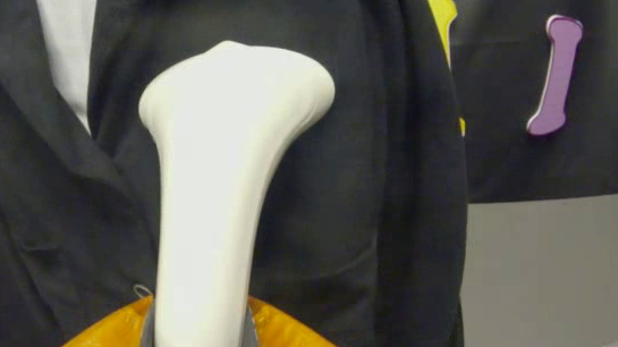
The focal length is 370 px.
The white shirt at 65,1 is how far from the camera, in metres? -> Close to 0.20 metres.
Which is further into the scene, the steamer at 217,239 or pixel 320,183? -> Pixel 320,183 is more distant.
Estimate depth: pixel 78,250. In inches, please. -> Maybe 10 inches.
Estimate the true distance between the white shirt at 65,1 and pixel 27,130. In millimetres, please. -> Estimated: 122 millimetres.
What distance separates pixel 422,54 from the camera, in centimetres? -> It's roughly 21 centimetres from the lens.
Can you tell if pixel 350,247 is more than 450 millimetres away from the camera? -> No
